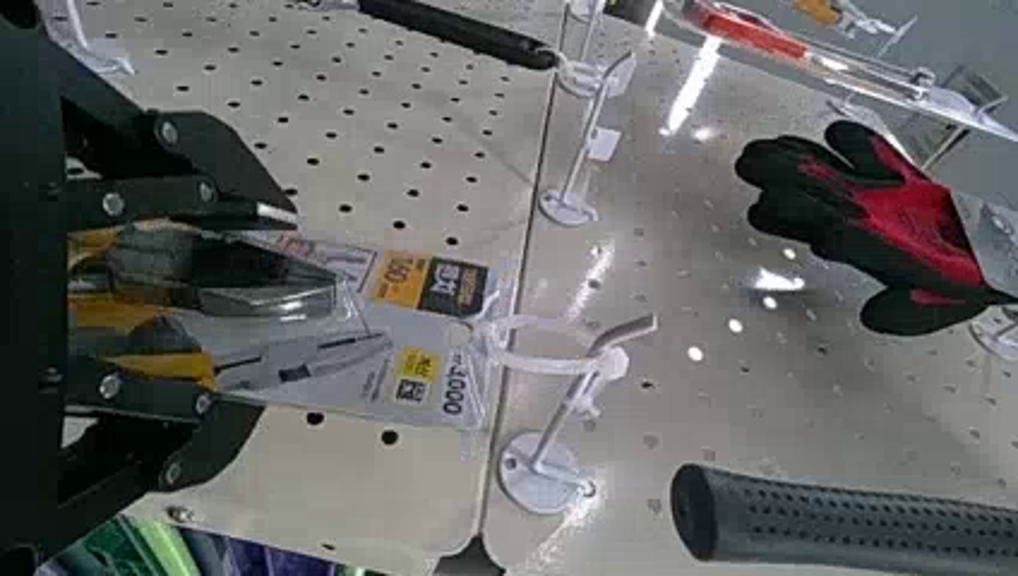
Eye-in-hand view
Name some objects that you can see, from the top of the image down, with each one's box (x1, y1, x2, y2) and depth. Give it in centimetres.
white metal display hook: [38, 0, 134, 74]; 29.9 cm
white metal display hook: [538, 53, 636, 226]; 32.1 cm
red black work glove: [737, 120, 1013, 336]; 27.6 cm
white metal display hook: [499, 314, 658, 514]; 20.0 cm
black rubber handle: [672, 466, 1018, 576]; 12.9 cm

